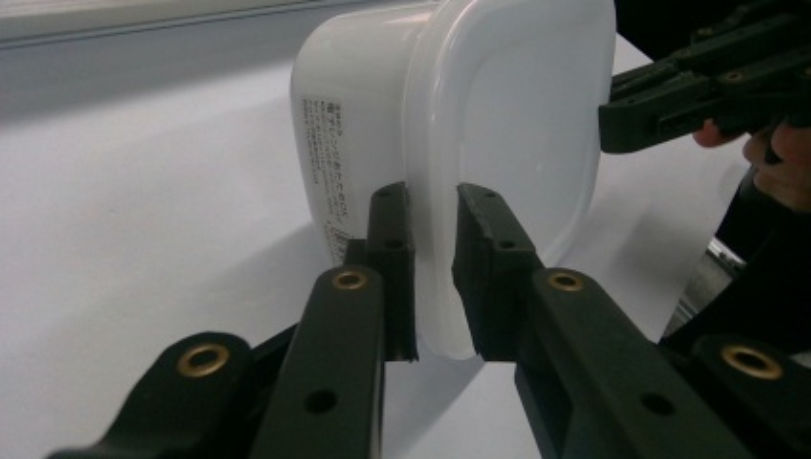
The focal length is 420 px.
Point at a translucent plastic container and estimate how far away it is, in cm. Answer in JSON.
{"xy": [448, 90], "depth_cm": 10.3}
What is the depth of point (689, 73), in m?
0.169
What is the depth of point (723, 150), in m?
0.406
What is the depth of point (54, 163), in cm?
16.4
